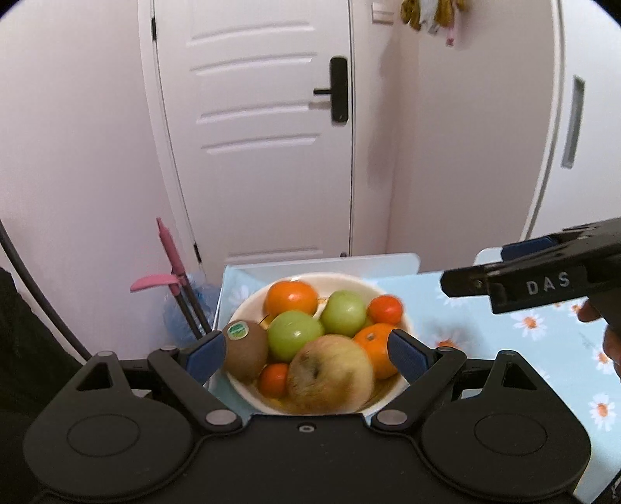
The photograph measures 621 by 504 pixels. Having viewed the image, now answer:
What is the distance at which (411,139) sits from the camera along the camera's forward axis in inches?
37.69

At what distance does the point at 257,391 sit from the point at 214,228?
116.3 cm

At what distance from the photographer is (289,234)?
135.8cm

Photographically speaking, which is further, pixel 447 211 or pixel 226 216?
pixel 226 216

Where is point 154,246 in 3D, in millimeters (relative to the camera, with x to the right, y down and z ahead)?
(-603, -85, 1027)

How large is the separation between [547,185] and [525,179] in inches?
1.92

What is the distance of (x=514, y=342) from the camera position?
0.294 meters

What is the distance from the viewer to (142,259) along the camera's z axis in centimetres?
93.4

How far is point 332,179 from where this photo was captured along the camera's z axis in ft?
3.943

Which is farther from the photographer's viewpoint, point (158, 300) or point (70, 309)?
point (158, 300)

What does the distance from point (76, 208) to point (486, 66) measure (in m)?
1.051

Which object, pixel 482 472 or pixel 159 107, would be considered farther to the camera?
pixel 159 107

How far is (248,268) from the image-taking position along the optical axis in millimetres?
379

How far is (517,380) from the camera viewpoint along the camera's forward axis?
2.93 inches

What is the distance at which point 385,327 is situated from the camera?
270mm

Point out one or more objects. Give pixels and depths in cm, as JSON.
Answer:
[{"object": "bowl", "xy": [248, 306], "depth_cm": 33.0}, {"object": "kiwi", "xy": [245, 349], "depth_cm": 24.3}, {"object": "white door", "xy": [255, 128], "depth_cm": 104.3}]

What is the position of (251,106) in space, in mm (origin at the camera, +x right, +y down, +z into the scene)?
(-219, -630, 989)

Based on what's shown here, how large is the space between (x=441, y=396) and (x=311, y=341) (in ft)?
0.565
